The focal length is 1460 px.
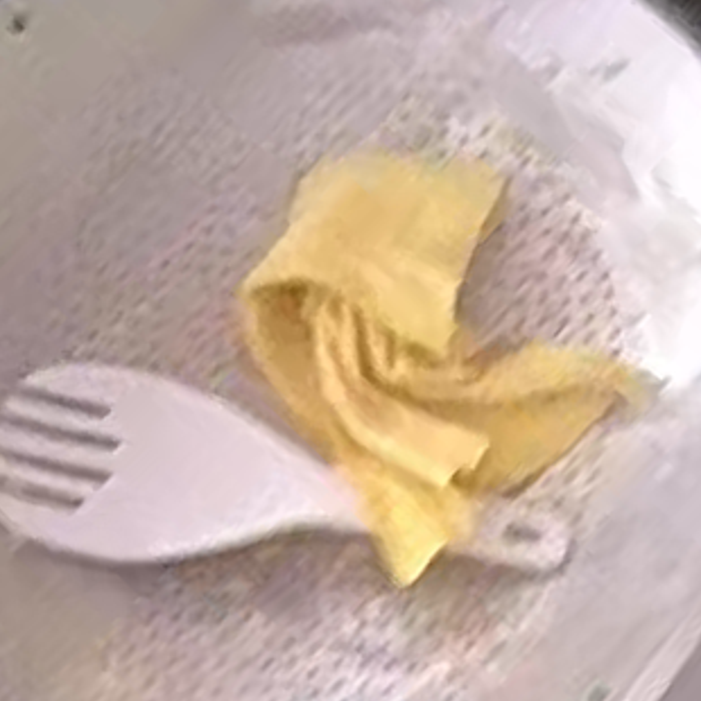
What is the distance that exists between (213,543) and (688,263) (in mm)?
252

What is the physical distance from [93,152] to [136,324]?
83mm

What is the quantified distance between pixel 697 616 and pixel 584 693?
0.176 ft

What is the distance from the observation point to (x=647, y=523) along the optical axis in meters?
0.633

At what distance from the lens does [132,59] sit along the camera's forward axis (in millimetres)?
679

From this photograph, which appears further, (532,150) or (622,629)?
(532,150)

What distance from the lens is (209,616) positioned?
64.8 cm

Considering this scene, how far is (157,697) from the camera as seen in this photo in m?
0.614

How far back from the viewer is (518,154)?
72.0 cm

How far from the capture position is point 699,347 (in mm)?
670

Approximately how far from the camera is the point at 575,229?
71.4 cm

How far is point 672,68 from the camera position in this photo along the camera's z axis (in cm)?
70.7

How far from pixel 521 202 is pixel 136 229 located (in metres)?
0.188

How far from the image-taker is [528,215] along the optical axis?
28.45 inches

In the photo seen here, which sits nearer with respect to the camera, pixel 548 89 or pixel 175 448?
pixel 175 448

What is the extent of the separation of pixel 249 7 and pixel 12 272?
171mm

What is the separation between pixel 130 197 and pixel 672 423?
0.881 ft

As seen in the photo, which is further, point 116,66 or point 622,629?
point 116,66

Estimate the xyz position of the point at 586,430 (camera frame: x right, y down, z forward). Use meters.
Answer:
(0.107, 0.036, 0.677)

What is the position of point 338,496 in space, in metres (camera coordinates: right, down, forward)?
(-0.006, 0.065, 0.651)

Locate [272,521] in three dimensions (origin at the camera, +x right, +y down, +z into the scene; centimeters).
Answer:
(-3.5, 7.6, 64.7)
